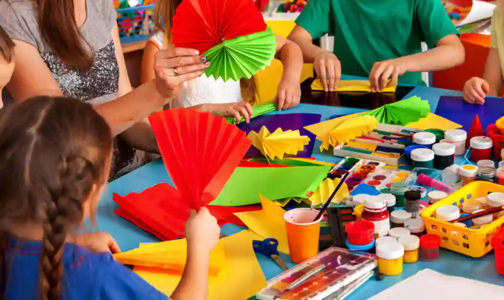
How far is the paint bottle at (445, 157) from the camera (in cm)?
124.7
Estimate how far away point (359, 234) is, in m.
0.942
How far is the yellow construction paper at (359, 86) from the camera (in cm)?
191.7
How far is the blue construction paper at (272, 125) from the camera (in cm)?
161.9
